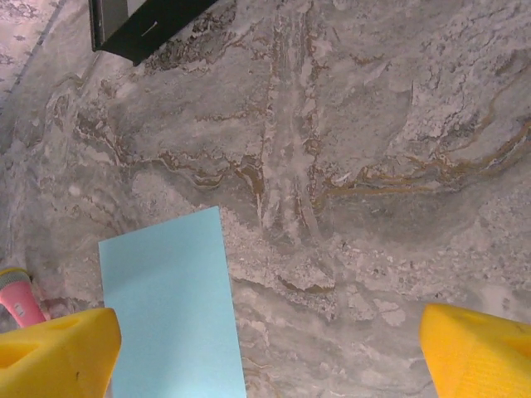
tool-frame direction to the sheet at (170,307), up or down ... down
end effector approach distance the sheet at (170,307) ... 6 in
